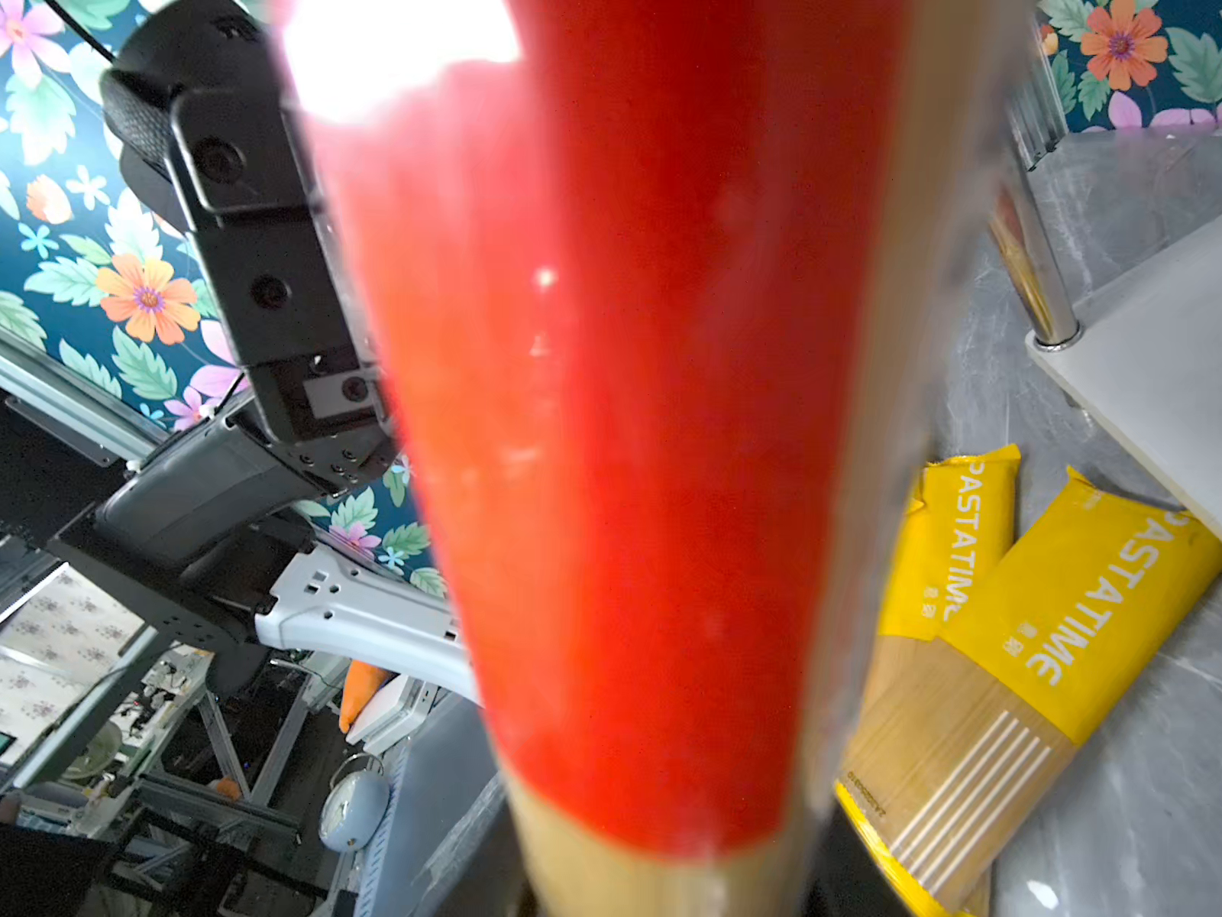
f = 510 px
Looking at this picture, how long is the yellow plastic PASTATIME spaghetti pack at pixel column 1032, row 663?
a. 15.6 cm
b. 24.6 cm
b
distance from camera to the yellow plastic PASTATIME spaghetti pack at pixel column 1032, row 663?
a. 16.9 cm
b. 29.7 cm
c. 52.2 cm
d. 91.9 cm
b
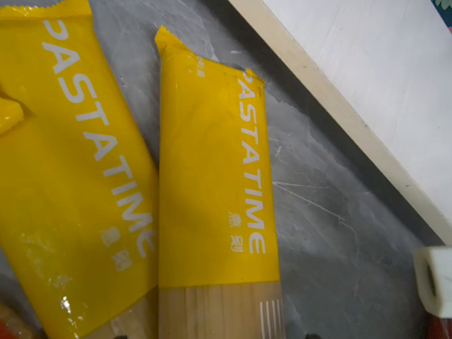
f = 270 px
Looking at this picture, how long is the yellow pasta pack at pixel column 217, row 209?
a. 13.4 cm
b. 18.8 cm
a
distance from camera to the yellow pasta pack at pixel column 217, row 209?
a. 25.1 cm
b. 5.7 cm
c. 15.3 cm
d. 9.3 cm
c
